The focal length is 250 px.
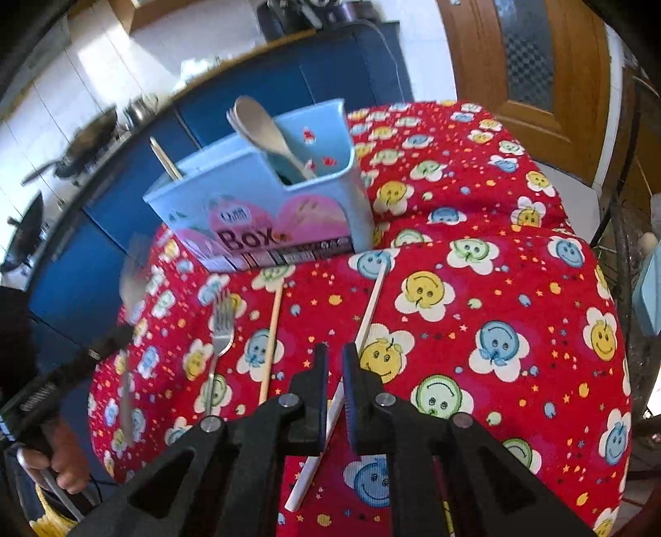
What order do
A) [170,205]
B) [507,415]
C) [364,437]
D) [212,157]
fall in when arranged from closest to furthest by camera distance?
[364,437], [507,415], [170,205], [212,157]

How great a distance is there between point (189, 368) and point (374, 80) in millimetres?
1343

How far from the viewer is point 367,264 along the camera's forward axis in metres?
0.188

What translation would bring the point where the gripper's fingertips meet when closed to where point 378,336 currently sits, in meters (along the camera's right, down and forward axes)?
(0.028, -0.005, 0.026)

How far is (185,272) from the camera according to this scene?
27.9 centimetres

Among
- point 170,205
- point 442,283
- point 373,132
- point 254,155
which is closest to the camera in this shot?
point 254,155

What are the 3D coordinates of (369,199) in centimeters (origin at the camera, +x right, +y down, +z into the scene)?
(3.6, -8.2, 22.8)

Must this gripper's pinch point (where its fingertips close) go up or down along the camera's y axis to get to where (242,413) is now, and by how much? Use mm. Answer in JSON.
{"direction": "down", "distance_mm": 52}

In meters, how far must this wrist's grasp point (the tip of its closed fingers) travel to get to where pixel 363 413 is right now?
0.056

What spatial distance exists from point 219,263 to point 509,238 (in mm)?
262

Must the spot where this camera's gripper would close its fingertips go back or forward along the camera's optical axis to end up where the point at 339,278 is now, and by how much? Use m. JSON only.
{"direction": "forward", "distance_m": 0.061}

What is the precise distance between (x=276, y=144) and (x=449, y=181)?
0.524ft

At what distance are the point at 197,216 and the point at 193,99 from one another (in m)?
0.645

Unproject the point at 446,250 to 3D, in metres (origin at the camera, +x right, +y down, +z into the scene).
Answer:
(0.083, -0.027, 0.169)

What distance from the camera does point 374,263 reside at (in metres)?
0.186

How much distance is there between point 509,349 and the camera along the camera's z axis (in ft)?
0.391

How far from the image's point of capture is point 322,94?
794mm

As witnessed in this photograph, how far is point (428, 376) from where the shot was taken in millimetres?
130

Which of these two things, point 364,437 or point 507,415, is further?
point 507,415

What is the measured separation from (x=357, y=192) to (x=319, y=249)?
0.189 feet

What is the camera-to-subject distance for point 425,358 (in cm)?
13.7

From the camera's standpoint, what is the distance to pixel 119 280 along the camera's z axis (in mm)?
580

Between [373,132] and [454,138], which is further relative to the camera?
[373,132]

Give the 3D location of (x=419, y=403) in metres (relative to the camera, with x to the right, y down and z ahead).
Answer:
(0.049, 0.064, 0.124)

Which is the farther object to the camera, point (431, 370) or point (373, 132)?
point (373, 132)

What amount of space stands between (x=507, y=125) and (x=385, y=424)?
59.36 inches

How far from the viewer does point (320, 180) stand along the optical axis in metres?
0.152
